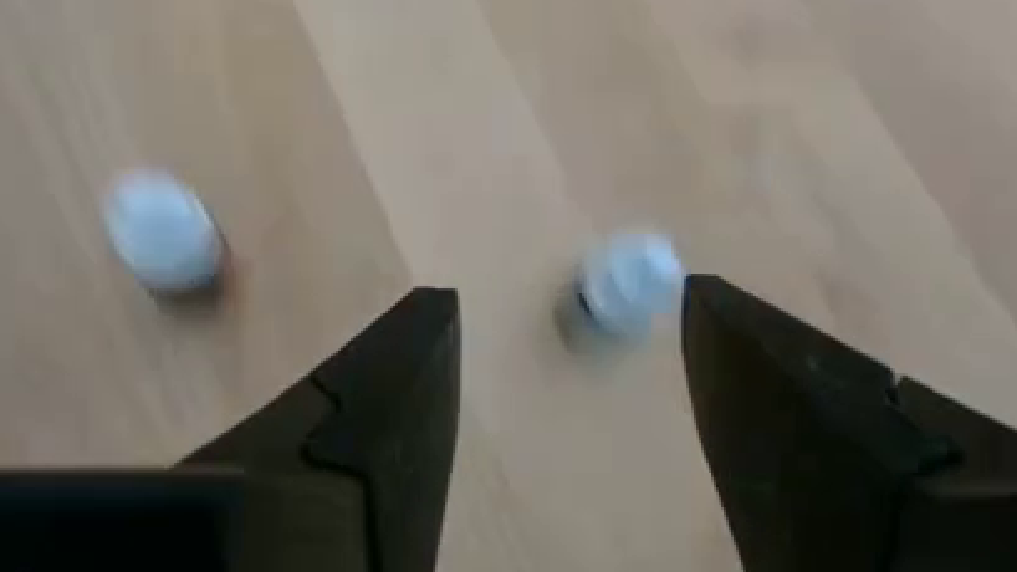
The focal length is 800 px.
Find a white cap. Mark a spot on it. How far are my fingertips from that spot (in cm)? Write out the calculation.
Where the fingertips would meet: pixel (574, 309), depth ≈ 10.9 cm
White cap: pixel (162, 230), depth ≈ 13.9 cm
Ahead = object depth − fingertip depth = 13.9 − 10.9 = 3.0 cm
Right of the fingertips ≈ -6.9 cm
Down from the fingertips ≈ -0.9 cm
Straight-line distance = √(ahead² + right² + down²) = √(3.0² + (-6.9)² + (-0.9)²) = 7.6 cm
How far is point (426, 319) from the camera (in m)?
0.088
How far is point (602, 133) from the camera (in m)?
0.208
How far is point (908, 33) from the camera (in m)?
0.239
